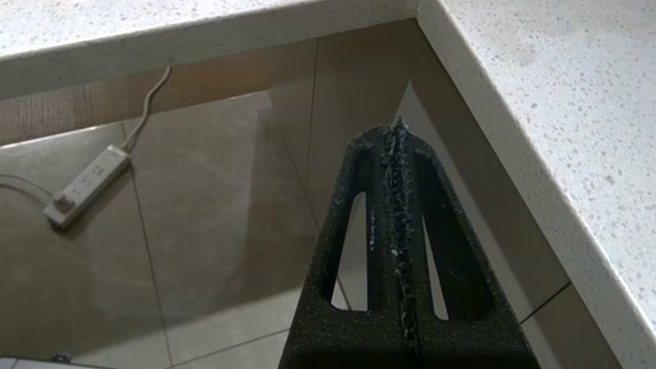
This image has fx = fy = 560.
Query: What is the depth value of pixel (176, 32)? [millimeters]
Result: 343 millimeters
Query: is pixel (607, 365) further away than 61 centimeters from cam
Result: nope
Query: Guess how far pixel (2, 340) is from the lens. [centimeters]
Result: 106.0 centimeters
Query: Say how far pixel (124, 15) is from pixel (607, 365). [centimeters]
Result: 38.6 centimeters
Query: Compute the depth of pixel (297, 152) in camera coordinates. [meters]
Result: 1.234 meters
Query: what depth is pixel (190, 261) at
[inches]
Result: 46.1 inches
